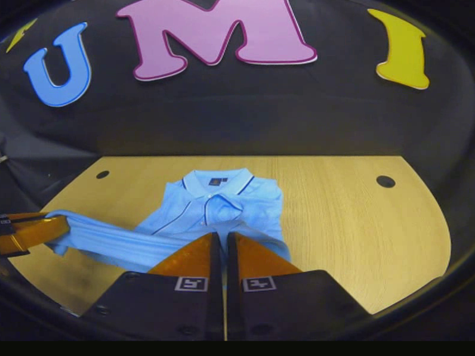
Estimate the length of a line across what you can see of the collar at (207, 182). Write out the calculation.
Real size ≈ 17.7 cm
Edge pixels: (183, 184), (251, 179)
Size in pixels = sqrt((251 - 183)^2 + (184 - 179)^2) = 68 px
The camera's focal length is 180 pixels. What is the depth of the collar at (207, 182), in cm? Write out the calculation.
Distance from the camera = focal length * real size / size in pixels = 180 * 17.7 / 68 = 46.9 cm
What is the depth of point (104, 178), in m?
0.56
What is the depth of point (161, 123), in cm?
46.7
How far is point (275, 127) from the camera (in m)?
0.43
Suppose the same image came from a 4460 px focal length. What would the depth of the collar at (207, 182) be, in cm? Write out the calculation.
Distance from the camera = focal length * real size / size in pixels = 4460 * 17.7 / 68 = 1160.9 cm
